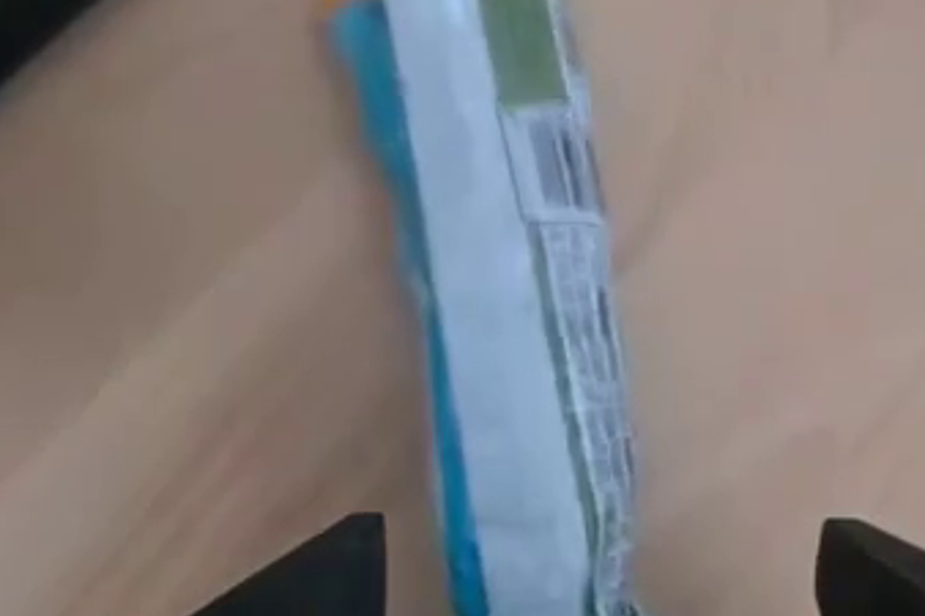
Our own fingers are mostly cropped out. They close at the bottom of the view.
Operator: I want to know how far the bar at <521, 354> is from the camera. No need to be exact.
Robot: around 5 inches
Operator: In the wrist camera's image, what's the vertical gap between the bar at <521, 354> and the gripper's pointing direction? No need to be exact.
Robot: up 1 inch
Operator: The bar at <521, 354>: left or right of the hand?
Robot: left
